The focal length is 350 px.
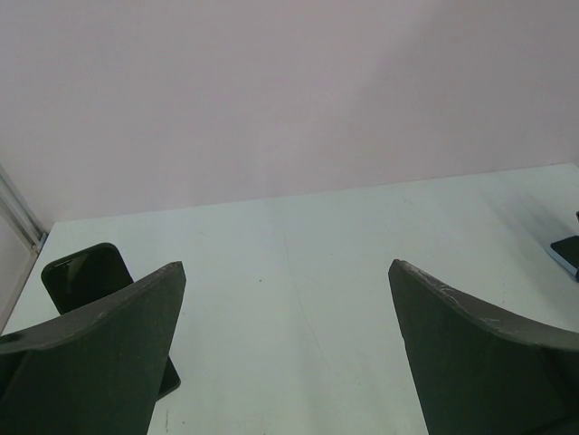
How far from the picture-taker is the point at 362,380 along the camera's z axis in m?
0.447

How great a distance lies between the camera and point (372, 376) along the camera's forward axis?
0.450m

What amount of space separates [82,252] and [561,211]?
2.605 ft

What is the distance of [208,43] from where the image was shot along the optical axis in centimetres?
49.9

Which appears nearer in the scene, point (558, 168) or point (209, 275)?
point (209, 275)

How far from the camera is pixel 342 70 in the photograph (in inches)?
21.96

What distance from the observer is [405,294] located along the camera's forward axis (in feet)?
0.421

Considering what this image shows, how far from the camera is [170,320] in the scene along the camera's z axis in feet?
0.434

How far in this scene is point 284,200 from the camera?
701 mm

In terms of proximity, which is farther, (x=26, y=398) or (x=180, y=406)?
(x=180, y=406)

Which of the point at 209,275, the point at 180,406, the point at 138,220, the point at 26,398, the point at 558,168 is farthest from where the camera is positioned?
the point at 558,168

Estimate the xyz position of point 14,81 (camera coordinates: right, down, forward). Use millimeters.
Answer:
(-389, -195, 491)

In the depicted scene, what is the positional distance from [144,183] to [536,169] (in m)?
0.812

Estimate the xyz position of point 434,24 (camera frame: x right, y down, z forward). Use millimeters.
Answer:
(216, -299, 533)

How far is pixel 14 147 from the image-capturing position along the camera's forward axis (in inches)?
21.77

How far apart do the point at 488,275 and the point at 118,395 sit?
59.2 centimetres

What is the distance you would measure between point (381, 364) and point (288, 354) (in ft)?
0.404
